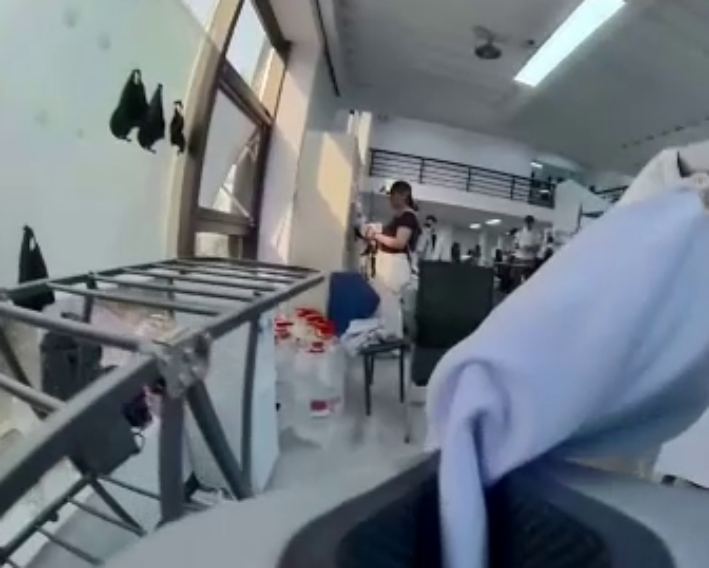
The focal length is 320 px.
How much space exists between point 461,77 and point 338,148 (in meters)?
1.638

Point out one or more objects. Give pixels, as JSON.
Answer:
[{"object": "blue cloth", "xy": [591, 334]}]

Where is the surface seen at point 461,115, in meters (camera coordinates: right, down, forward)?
(1.144, -2.005, 3.336)

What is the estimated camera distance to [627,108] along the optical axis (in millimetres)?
2243

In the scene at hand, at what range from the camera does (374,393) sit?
7.157ft

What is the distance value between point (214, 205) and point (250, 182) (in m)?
0.479

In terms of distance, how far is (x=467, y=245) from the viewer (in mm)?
5035

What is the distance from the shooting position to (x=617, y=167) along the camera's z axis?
3177mm

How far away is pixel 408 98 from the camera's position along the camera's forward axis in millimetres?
3387

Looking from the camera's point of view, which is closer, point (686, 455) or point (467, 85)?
point (686, 455)

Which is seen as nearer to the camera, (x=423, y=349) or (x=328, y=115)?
(x=423, y=349)

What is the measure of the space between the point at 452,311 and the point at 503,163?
13.172 ft

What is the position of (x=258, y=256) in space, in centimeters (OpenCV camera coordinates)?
(-74.6, -21.1, 254.2)

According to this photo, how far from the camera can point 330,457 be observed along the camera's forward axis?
1.466m

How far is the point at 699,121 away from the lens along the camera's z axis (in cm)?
179.3

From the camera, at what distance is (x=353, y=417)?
1862mm

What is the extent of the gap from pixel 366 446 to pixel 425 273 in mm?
1025

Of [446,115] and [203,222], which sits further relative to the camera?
[446,115]
